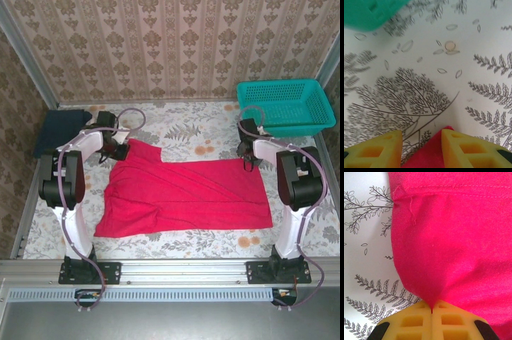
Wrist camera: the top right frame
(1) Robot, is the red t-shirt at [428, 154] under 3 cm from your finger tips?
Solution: Yep
